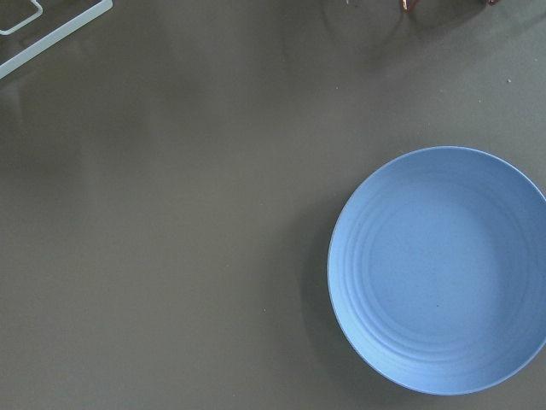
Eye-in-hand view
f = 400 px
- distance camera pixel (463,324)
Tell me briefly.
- The depth is 386 mm.
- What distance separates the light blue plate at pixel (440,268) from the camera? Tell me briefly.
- The camera is 386 mm from the light blue plate at pixel (440,268).
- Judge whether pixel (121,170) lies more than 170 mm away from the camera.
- Yes.
